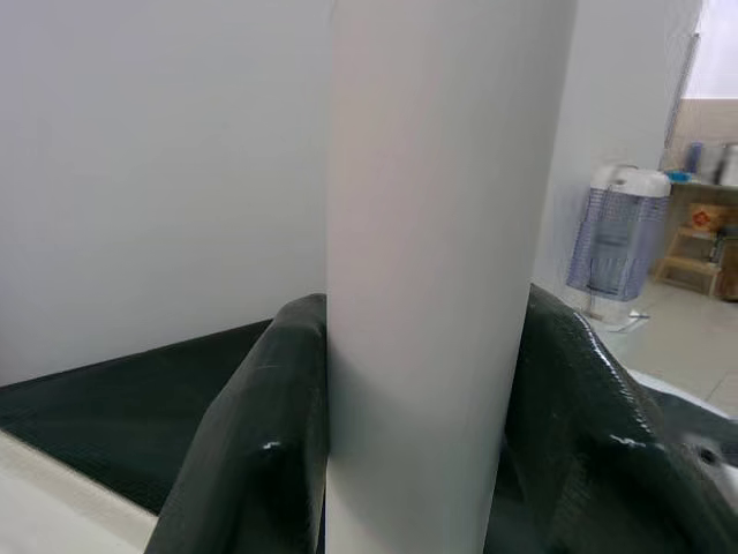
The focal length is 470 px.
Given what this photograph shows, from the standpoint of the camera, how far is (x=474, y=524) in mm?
83

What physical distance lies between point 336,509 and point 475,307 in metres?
0.048

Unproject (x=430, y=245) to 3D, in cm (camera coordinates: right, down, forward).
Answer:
(0.8, -0.4, 6.2)

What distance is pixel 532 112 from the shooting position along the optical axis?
61mm

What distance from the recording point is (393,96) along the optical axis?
6.0 centimetres

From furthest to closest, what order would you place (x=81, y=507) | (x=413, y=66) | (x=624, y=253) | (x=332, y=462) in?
(x=624, y=253) → (x=81, y=507) → (x=332, y=462) → (x=413, y=66)

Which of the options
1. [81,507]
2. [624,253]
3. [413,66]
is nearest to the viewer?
[413,66]

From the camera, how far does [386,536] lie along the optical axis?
0.261ft

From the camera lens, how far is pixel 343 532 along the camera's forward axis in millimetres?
85

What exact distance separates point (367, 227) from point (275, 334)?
0.023 m

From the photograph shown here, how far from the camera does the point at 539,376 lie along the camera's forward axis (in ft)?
0.229

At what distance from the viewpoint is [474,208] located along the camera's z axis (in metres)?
0.062

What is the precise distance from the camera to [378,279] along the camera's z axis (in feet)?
0.214

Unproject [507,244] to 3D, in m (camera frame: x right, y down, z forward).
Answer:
(0.018, -0.004, 0.064)

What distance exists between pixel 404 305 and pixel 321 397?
0.061 ft

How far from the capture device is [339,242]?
69mm

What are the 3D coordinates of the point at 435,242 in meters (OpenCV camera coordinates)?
(0.008, -0.004, 0.062)

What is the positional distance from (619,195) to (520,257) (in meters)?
1.117

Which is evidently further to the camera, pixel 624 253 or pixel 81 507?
pixel 624 253

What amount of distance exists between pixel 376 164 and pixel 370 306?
0.020m

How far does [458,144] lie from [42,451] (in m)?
0.449

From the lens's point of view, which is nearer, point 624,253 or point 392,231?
point 392,231

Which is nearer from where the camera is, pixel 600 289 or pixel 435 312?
pixel 435 312
